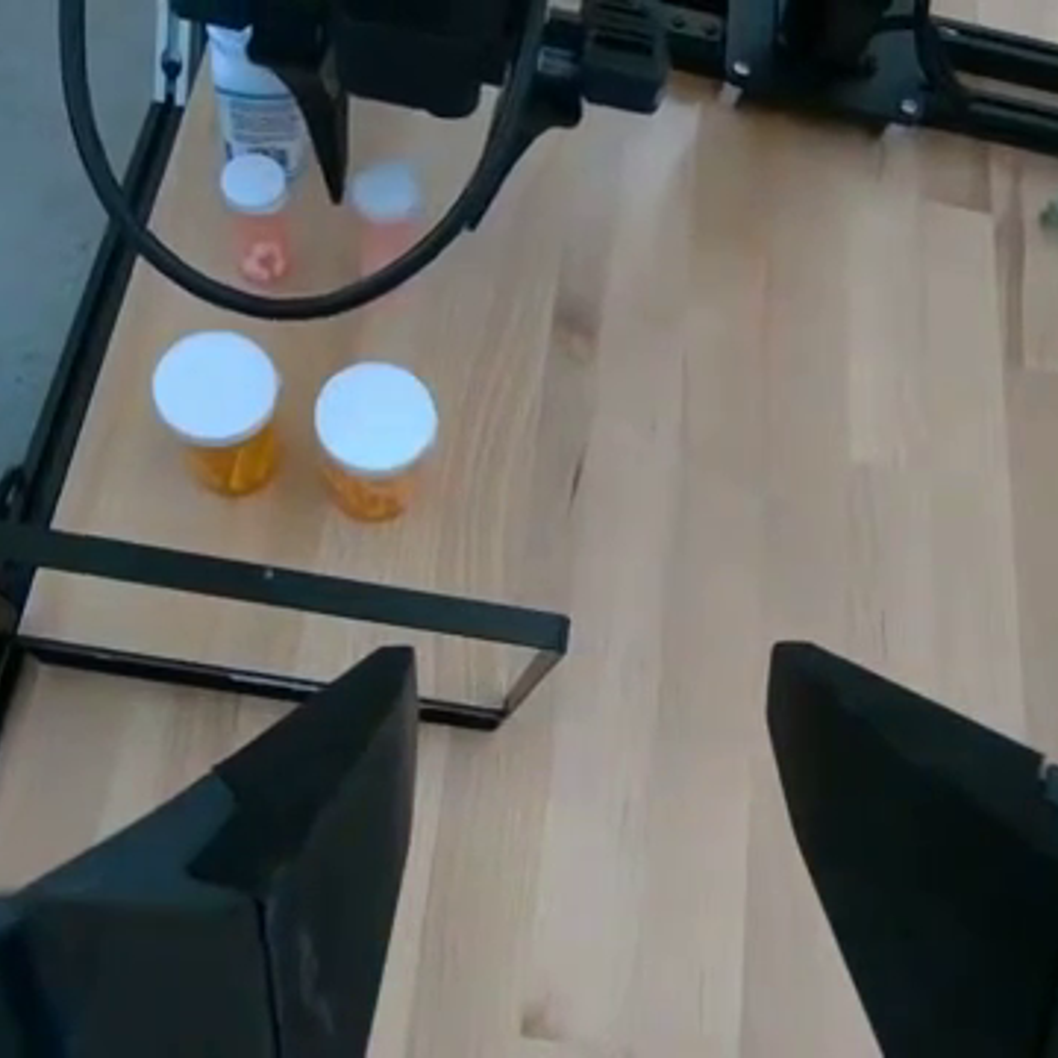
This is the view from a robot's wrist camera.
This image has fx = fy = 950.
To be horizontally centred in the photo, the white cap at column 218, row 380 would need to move right.
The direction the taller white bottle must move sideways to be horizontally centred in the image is right.
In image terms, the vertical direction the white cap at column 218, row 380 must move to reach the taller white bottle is up.
